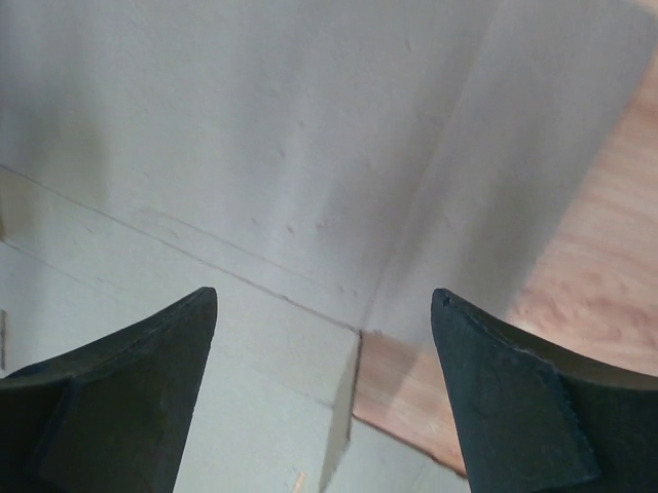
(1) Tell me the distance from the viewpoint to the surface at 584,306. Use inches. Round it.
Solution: 7 in
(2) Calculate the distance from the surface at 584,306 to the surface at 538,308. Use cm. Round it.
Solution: 2 cm
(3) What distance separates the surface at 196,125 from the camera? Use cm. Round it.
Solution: 21 cm
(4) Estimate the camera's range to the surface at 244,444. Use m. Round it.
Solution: 0.27 m
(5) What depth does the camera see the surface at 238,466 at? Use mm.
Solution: 278 mm
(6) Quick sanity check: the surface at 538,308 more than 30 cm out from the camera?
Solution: no
